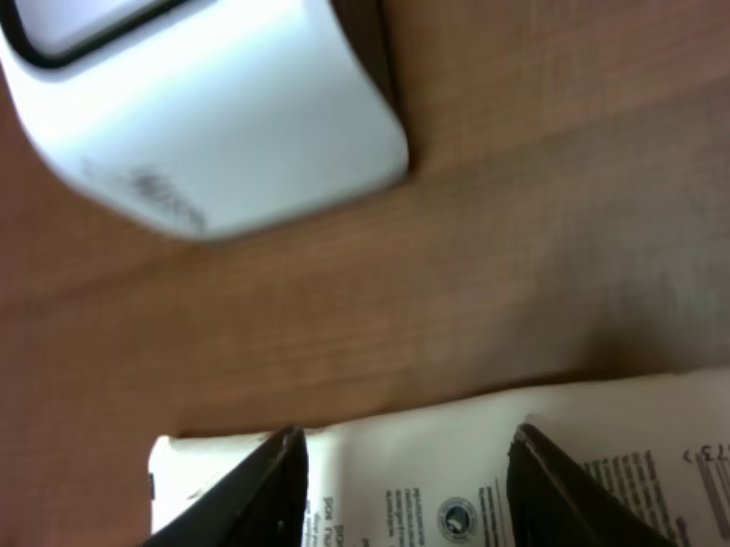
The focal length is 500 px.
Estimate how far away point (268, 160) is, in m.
0.137
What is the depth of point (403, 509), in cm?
12.2
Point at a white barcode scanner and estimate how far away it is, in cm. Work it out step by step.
Position in the image: (206, 105)
Endpoints: (20, 119), (397, 119)
Size in pixels = 397 - 20 = 377 px
True size: about 9.7 cm
Distance from the camera = focal length * true size / size in pixels = 500 * 9.7 / 377 = 12.9 cm
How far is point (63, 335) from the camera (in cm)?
19.1
